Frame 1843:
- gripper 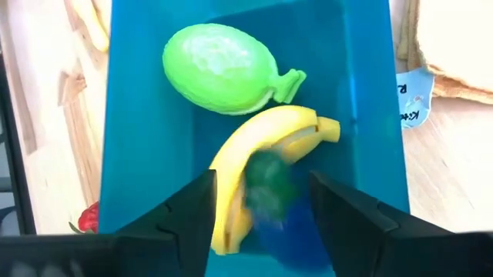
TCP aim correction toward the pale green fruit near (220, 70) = 2.4 centimeters to the left and 4.3 centimeters up
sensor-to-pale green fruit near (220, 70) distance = 12.9 centimeters
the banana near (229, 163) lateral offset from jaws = 1.7 centimeters to the left
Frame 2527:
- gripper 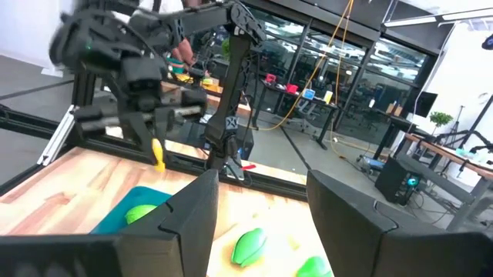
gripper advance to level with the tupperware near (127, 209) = 26.1 centimeters
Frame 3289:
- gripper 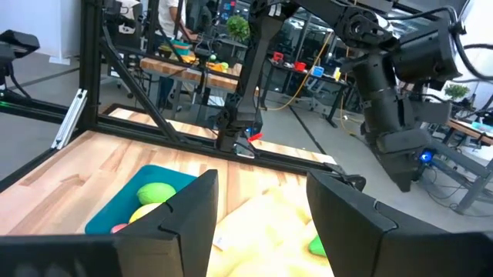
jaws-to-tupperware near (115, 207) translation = 20.4 centimeters to the left, 17.2 centimeters down and 21.5 centimeters forward
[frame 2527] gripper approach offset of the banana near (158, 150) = 21.9 centimeters
